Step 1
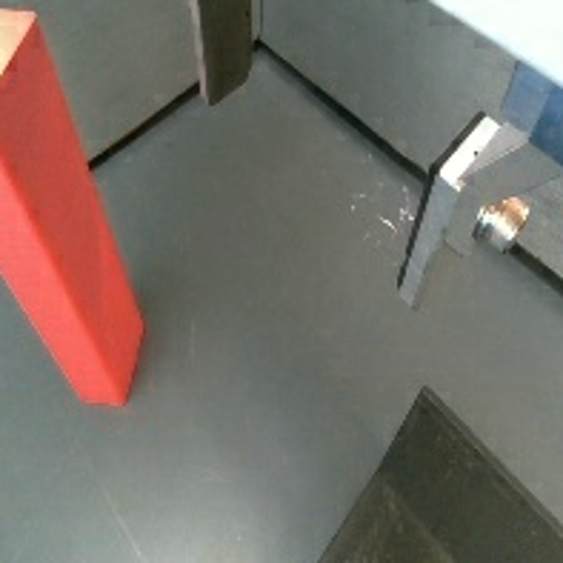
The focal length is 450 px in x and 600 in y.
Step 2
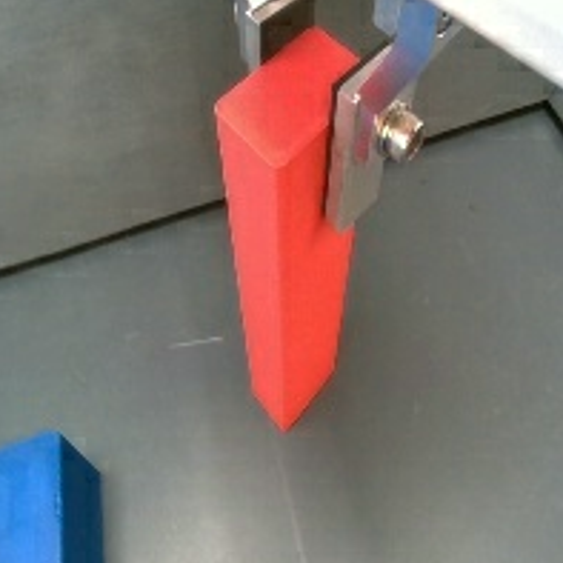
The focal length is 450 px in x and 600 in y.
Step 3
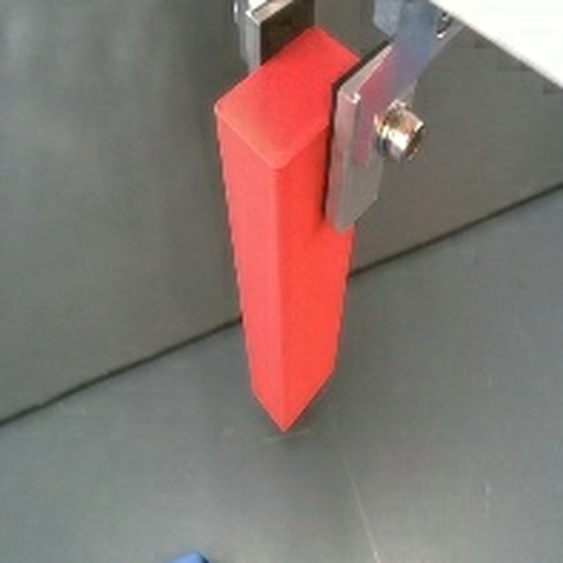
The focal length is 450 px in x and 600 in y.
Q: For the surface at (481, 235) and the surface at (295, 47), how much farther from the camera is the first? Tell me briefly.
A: 20.4 centimetres.
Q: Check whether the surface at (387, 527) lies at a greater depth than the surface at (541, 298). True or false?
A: false
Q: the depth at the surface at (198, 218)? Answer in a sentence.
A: Its depth is about 29.3 centimetres.
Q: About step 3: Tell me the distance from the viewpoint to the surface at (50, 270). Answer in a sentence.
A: It's roughly 27.7 centimetres from the lens.
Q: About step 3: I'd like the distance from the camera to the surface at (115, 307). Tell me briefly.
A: Looks like 29.2 centimetres.
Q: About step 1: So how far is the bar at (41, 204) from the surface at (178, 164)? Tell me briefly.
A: Just about 17.8 centimetres.
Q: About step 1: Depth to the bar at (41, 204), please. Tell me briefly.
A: About 15.5 centimetres.
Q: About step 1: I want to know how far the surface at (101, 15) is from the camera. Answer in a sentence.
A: It's 31.3 centimetres away.
